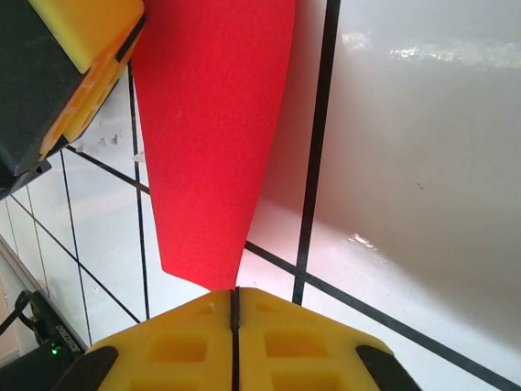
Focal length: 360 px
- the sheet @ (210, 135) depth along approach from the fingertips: 5.7 cm
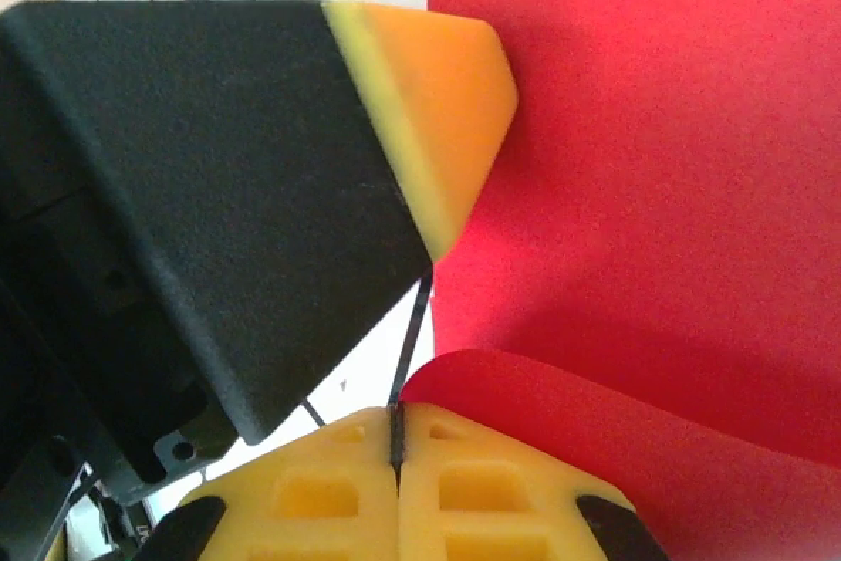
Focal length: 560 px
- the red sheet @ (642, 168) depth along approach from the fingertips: 1.0 cm
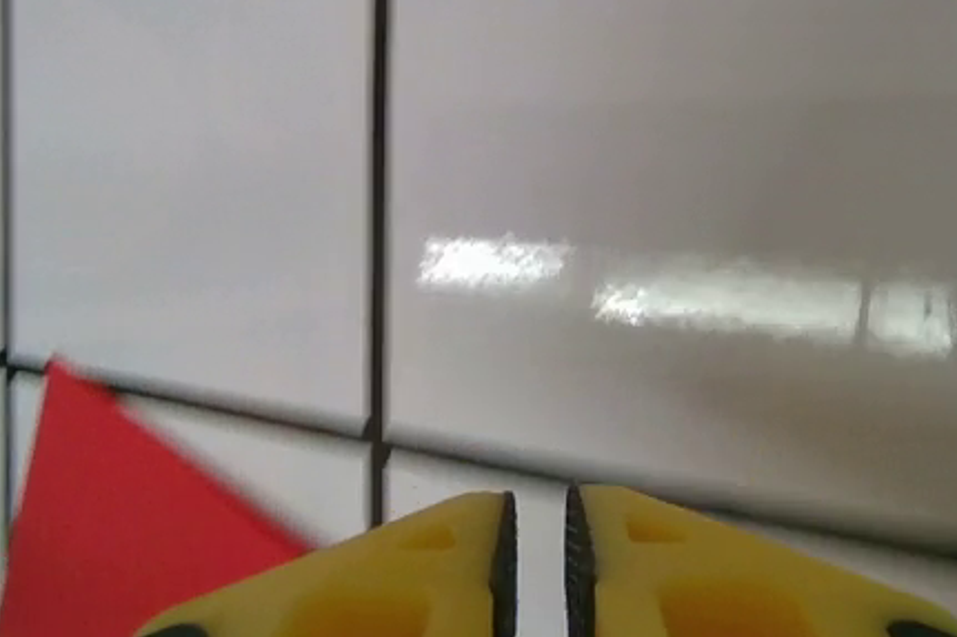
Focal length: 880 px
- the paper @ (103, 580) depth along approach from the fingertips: 5.2 cm
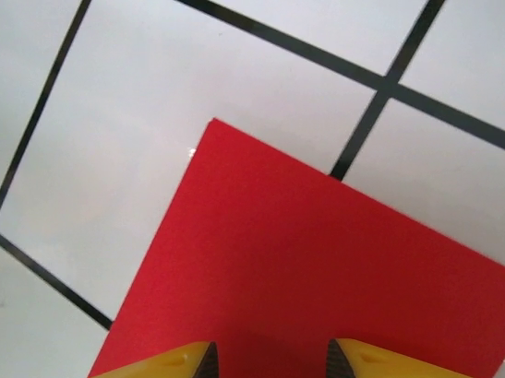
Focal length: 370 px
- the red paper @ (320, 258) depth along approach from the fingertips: 1.4 cm
